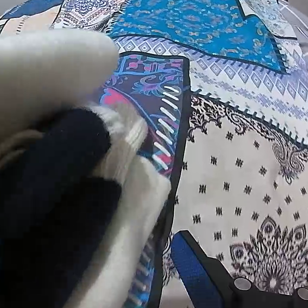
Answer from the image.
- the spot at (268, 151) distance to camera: 8 inches
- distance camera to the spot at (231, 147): 8 inches
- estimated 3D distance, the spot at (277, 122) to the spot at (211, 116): 4 inches
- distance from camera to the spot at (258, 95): 10 inches
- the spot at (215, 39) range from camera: 13 inches
